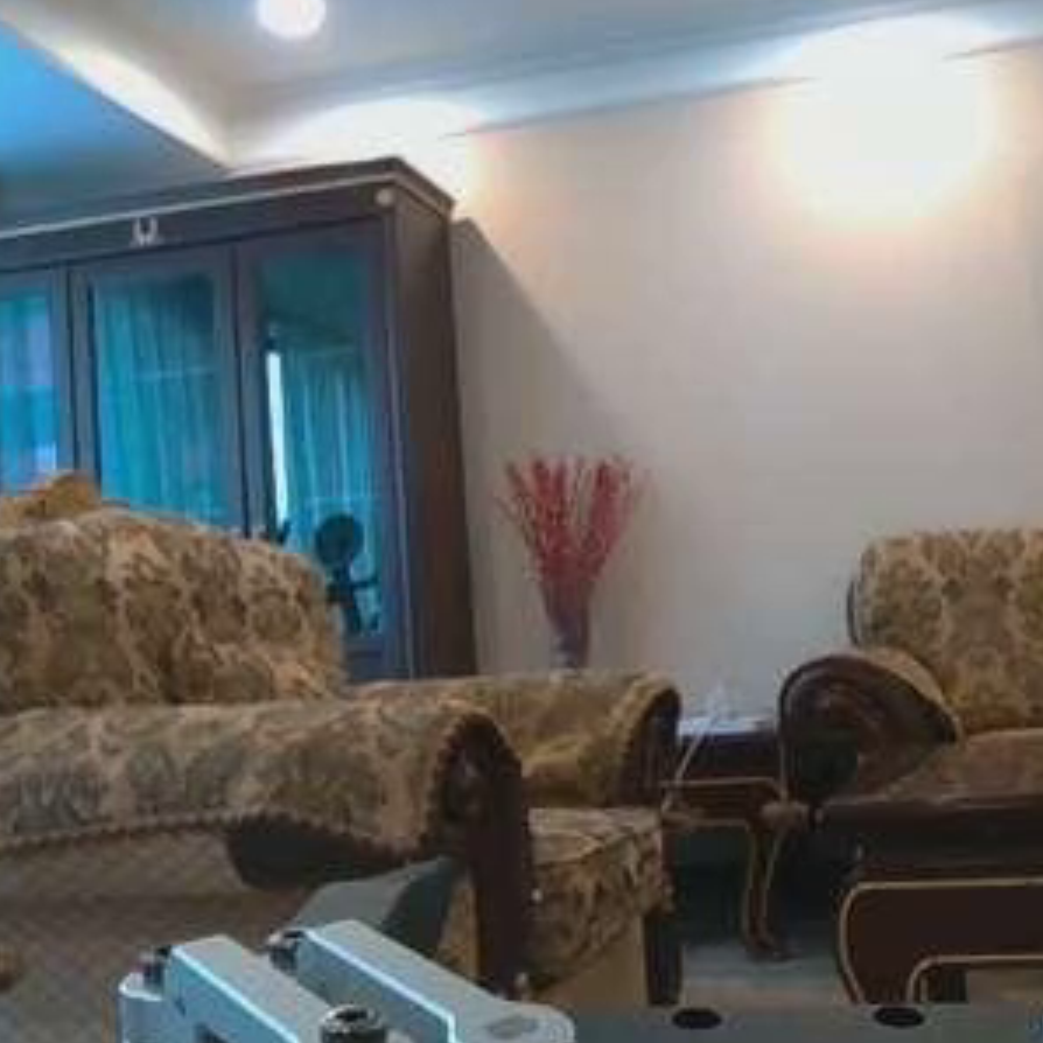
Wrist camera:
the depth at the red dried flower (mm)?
3869
